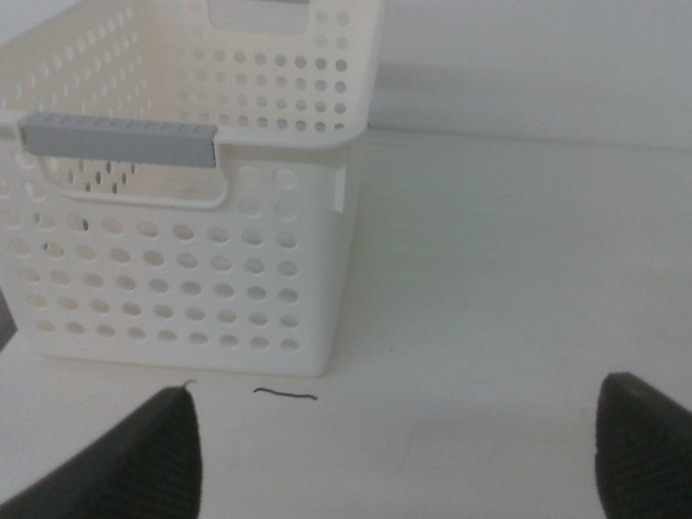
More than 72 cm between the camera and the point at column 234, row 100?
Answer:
nope
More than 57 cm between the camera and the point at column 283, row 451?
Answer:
nope
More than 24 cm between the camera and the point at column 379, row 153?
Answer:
yep
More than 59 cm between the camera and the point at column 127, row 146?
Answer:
nope
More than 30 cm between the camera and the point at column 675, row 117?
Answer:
yep
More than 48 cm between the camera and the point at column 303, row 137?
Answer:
nope
